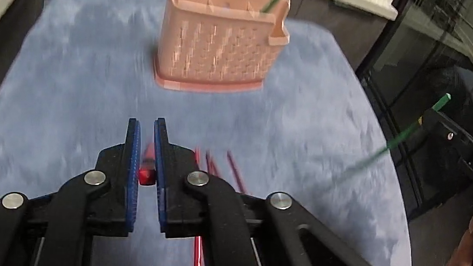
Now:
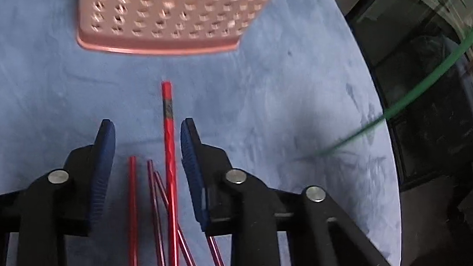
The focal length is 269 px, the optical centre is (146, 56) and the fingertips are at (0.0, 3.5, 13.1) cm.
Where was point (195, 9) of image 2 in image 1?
[233, 60]
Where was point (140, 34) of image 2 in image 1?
[199, 77]
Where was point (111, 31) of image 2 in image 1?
[182, 75]
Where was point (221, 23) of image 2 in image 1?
[250, 69]
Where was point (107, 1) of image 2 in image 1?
[180, 55]
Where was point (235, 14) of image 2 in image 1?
[258, 63]
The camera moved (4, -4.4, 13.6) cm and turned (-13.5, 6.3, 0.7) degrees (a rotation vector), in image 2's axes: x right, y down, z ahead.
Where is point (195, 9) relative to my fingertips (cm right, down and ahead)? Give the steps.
Same point in image 1: (233, 60)
Lens distortion: too large to triangulate
Depth by eye ≈ 22.7 cm
Right of the camera = (x - centre x) × depth / focal length = (195 - 146) × 22.7 / 269 = 4.1 cm
Down from the camera = (y - centre y) × depth / focal length = (9 - 56) × 22.7 / 269 = -4.0 cm
From the fingertips = (right, down, depth) - fingertips = (4.1, -4.0, 22.7) - (0.0, 3.5, 13.1) = (4.1, -7.5, 9.6) cm
Is that point where the fingertips would close? no
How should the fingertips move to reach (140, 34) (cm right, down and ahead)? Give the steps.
Same point in image 1: (199, 77)
Lens distortion: too large to triangulate
Depth by eye ≈ 25.2 cm
Right of the camera = (x - centre x) × depth / focal length = (140 - 146) × 25.2 / 269 = -0.6 cm
Down from the camera = (y - centre y) × depth / focal length = (34 - 56) × 25.2 / 269 = -2.1 cm
From the fingertips = (right, down, depth) - fingertips = (-0.6, -2.1, 25.2) - (0.0, 3.5, 13.1) = (-0.6, -5.6, 12.1) cm
Is that point where the fingertips would close? no
